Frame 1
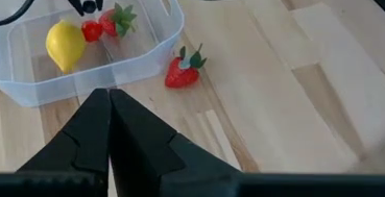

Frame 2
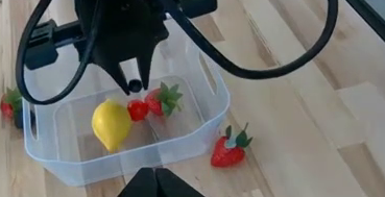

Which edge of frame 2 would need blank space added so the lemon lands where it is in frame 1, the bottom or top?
bottom

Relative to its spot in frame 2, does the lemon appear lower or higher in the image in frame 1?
higher

